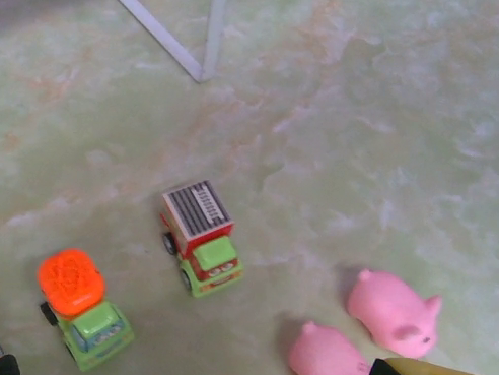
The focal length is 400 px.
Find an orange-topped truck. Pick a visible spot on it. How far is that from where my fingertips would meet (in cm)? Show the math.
Where the fingertips would meet: pixel (195, 352), depth: about 9.5 cm
Orange-topped truck: pixel (94, 328), depth: about 17.4 cm
Ahead = object depth - fingertip depth = 17.4 - 9.5 = 7.9 cm
Right of the fingertips: about -4.3 cm
Down from the fingertips: about 1.5 cm
Distance = sqrt(ahead^2 + right^2 + down^2) = sqrt(7.9^2 + (-4.3)^2 + 1.5^2) = 9.1 cm
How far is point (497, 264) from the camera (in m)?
0.239
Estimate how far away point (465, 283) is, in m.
0.231
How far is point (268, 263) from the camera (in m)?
0.227
